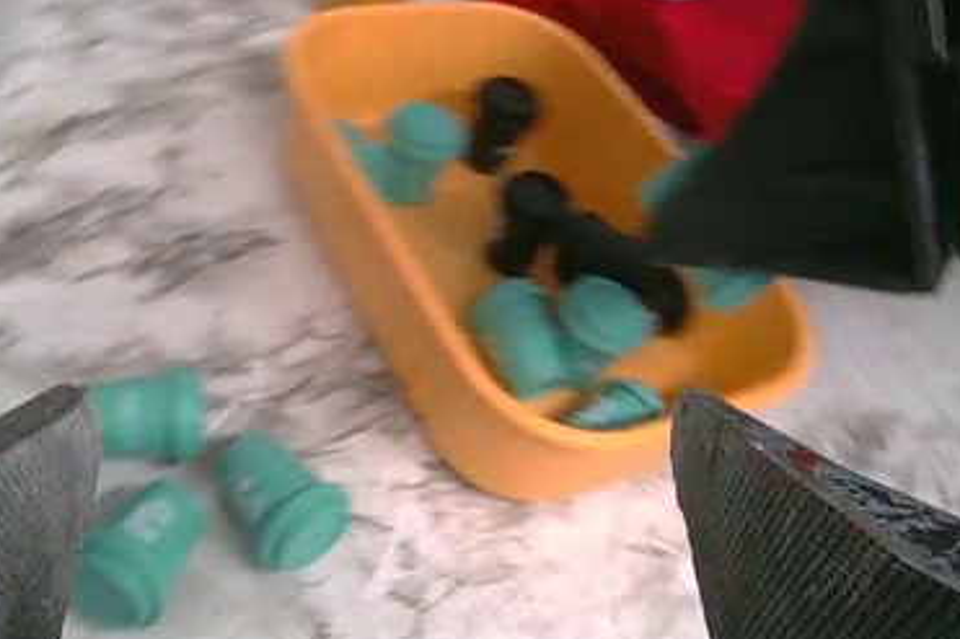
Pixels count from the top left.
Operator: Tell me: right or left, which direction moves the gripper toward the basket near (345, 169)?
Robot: Left.
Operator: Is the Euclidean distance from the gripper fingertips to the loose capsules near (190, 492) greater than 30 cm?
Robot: No.
